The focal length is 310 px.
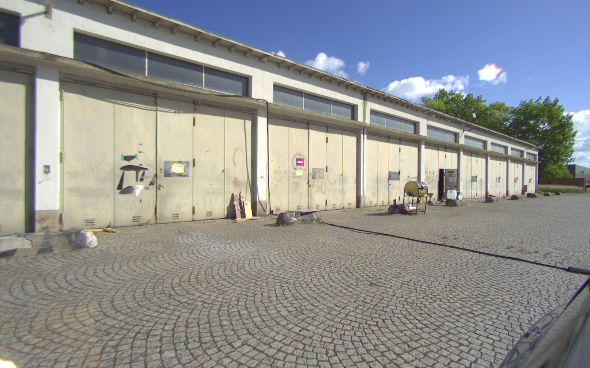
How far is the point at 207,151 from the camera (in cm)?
974

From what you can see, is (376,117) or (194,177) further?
(376,117)

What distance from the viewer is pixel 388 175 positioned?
16.4 meters

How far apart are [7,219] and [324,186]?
10.1 metres

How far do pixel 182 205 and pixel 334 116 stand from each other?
23.5 ft

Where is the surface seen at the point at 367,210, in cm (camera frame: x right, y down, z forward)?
(345, 130, 1370)

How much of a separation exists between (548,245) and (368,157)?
28.8 feet

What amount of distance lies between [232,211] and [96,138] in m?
4.42

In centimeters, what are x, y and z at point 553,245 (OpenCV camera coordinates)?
(623, 149, 723)

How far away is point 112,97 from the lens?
8.00 metres

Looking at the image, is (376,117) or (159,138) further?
(376,117)

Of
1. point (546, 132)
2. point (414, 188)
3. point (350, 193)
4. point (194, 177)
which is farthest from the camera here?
point (546, 132)

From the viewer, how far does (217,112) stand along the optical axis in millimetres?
9963

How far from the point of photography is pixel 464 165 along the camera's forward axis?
23.1 metres

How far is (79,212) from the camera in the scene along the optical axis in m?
7.56

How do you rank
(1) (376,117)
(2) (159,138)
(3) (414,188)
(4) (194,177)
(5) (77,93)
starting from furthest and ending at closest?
(1) (376,117), (3) (414,188), (4) (194,177), (2) (159,138), (5) (77,93)

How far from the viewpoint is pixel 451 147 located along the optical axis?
21480 millimetres

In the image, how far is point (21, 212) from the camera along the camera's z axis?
22.5ft

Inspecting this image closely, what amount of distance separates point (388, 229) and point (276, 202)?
4472 millimetres

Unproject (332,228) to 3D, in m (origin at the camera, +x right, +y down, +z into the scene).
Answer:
(1.15, 1.30, 8.55)

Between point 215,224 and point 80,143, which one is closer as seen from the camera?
point 80,143

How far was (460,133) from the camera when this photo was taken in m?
22.3

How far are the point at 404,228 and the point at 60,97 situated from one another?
31.2 ft
